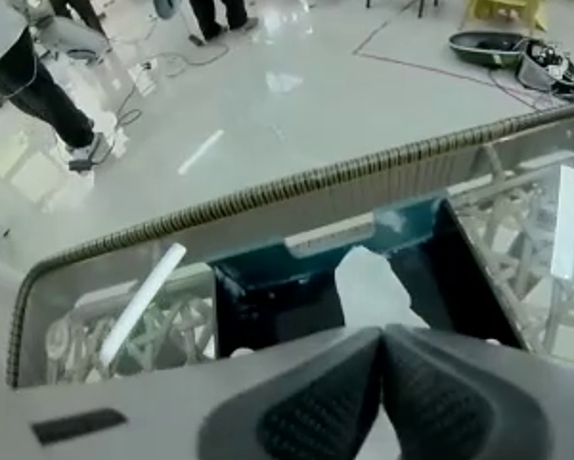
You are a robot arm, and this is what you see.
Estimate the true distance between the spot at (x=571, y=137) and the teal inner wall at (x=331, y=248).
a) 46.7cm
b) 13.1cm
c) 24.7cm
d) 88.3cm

c

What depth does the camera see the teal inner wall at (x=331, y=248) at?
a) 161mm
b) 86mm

a

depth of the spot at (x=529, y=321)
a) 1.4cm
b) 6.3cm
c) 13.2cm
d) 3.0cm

c

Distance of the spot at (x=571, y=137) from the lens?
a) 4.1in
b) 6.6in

b

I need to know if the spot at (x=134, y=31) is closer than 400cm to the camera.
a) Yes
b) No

a

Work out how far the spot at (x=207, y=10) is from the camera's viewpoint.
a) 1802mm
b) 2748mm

a

